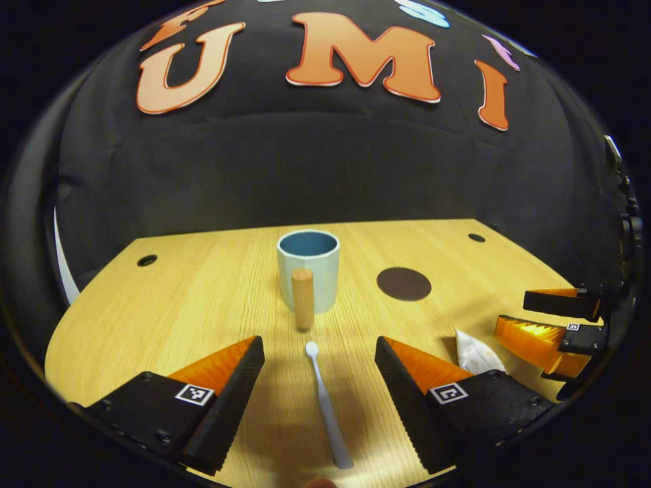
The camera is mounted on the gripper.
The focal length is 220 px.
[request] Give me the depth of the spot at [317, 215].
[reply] Roughly 55.0 centimeters from the viewpoint.
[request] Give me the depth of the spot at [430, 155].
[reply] Roughly 47.6 centimeters from the viewpoint.
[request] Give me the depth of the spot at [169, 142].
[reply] Roughly 36.6 centimeters from the viewpoint.
